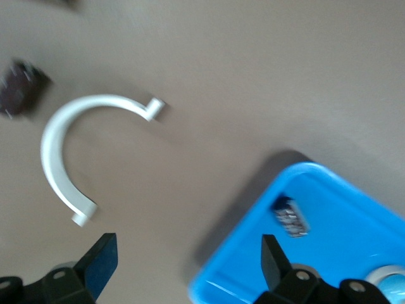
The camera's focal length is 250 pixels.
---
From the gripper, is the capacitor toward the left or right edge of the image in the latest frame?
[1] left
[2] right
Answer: 2
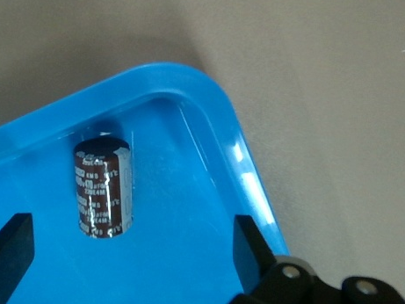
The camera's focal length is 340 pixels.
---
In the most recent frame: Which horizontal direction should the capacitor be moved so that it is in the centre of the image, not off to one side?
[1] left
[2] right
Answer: 2
